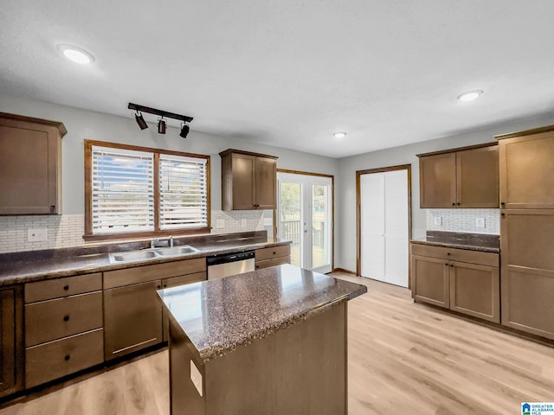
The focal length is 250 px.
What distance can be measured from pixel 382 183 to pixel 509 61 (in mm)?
2881

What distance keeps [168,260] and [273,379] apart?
1742mm

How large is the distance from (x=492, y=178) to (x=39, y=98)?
16.6ft

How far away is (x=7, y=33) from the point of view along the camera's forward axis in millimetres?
1475

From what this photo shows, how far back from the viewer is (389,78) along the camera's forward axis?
6.66ft

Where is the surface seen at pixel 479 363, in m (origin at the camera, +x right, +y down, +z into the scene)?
(1.86, 1.43, 2.27)

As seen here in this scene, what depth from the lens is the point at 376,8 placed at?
1.31m

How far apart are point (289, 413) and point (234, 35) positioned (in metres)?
2.14

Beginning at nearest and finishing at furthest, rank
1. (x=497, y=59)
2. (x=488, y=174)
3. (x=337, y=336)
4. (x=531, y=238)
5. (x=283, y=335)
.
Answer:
1. (x=283, y=335)
2. (x=337, y=336)
3. (x=497, y=59)
4. (x=531, y=238)
5. (x=488, y=174)

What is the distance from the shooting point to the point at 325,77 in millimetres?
2016

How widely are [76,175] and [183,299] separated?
7.07 feet

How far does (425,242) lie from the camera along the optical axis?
3.47 m

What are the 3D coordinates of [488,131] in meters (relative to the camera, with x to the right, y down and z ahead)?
(2.86, -1.03, 3.36)

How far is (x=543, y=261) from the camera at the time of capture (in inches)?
101

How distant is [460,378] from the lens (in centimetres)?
208

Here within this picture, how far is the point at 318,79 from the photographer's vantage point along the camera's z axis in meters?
2.06

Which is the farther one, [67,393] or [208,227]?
[208,227]

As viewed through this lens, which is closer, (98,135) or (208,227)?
(98,135)

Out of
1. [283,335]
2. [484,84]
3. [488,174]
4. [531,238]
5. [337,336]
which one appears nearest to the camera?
[283,335]

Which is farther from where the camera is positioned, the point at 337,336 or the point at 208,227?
the point at 208,227

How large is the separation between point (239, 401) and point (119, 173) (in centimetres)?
270

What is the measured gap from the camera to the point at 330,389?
4.79ft

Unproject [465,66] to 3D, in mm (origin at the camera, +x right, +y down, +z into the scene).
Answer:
(1400, -1053, 1846)
